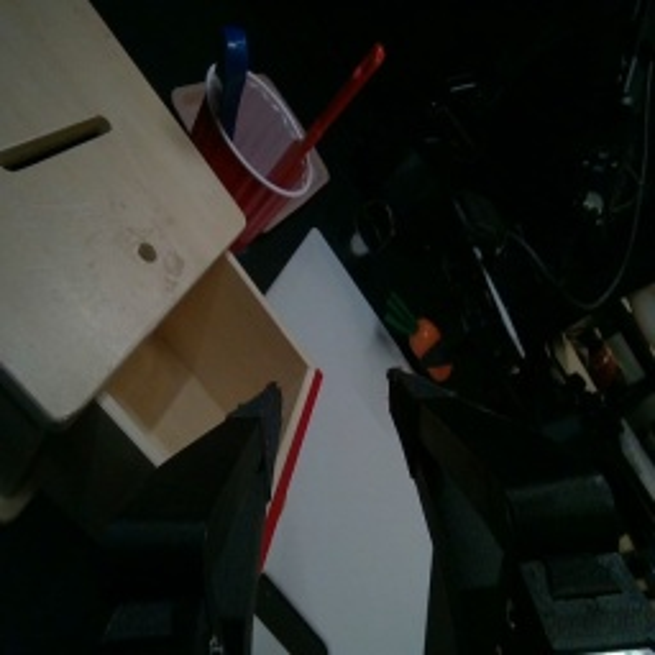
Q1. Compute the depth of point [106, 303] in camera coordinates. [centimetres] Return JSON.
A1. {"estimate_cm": 17.1}

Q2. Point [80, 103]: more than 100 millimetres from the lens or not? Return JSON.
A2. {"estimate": true}

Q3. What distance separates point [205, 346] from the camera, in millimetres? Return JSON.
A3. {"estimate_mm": 294}

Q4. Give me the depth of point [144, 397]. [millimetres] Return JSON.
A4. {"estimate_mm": 282}

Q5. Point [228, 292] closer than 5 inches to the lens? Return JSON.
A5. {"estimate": false}

